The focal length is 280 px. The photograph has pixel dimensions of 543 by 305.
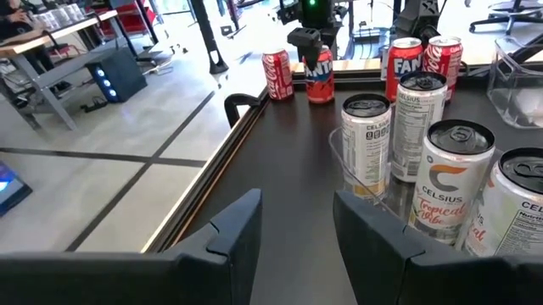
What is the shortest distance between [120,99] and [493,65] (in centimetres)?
382.0

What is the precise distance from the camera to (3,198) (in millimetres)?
2079

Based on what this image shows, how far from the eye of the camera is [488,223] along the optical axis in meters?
0.237

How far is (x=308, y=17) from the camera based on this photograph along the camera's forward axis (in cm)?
54.4

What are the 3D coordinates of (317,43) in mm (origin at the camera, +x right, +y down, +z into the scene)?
(84, -216, 528)

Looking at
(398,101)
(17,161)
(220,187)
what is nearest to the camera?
(398,101)

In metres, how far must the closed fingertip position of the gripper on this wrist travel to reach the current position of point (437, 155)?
0.199

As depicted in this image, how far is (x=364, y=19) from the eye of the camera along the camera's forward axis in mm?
3437

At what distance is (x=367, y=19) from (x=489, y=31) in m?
1.289

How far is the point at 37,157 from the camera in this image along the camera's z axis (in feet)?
9.048

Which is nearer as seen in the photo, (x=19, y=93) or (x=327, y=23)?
(x=327, y=23)

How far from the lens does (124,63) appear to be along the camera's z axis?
3.434 meters

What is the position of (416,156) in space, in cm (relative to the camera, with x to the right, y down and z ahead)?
(19.9, 0.1, 38.4)

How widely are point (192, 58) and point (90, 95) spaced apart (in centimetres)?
156.1

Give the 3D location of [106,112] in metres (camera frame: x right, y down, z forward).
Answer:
(-2.063, -0.531, 3.354)

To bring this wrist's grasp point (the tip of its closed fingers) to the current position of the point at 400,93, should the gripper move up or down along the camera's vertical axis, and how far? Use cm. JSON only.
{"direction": "up", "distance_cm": 9.7}

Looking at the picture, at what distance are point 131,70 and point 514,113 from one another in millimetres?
3937

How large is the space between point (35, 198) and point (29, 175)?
0.475 meters

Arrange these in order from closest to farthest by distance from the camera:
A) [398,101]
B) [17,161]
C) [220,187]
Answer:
1. [398,101]
2. [220,187]
3. [17,161]

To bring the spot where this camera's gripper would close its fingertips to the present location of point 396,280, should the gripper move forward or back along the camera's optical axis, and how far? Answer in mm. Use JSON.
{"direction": "back", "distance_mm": 48}

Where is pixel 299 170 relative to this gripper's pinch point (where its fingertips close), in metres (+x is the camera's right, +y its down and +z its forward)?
(0.036, 0.008, 0.387)

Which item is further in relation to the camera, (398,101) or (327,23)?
(327,23)

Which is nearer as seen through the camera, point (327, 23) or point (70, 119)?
point (327, 23)

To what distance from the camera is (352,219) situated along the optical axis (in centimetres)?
8.6

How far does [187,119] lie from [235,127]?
230.5 cm

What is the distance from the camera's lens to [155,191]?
6.467 ft

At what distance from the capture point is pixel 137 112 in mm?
3172
